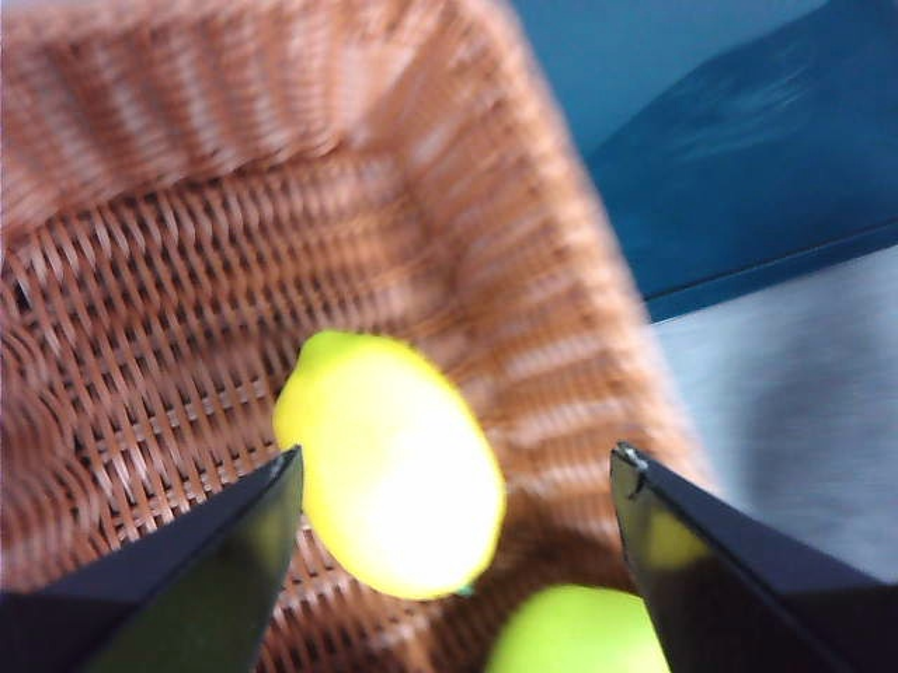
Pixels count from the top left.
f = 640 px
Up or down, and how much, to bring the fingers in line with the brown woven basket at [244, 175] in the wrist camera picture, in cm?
Up 4.6 cm.
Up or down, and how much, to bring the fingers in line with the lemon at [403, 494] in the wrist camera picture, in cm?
Down 2.7 cm.
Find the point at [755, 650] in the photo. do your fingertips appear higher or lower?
Higher.
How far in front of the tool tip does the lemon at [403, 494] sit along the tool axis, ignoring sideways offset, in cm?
Approximately 2.9 cm.
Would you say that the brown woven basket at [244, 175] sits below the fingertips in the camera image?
No.
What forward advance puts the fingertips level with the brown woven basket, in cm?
Approximately 11.8 cm.
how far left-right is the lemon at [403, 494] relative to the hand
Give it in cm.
Left 1.5 cm.
